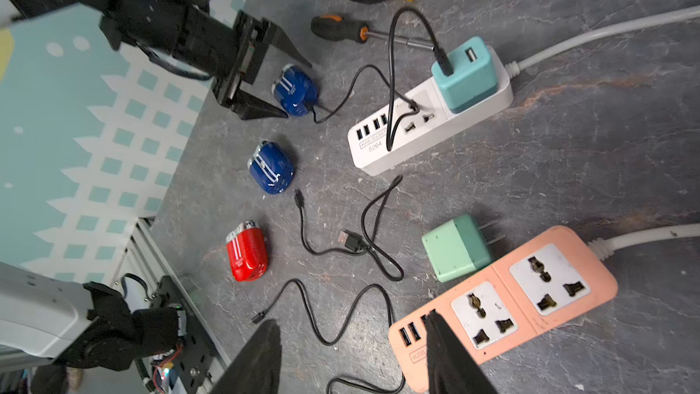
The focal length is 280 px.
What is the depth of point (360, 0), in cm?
38.1
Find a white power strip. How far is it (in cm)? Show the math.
Position in the image: (435, 124)
Edges: (414, 87), (443, 140)
Apparent span = sqrt((443 - 414)**2 + (140 - 87)**2) = 60 px
True span ~ 5.7 cm
Depth = focal length * true span / apparent span = 280 * 5.7 / 60 = 26.6 cm
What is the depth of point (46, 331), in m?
0.293
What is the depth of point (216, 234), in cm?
46.4
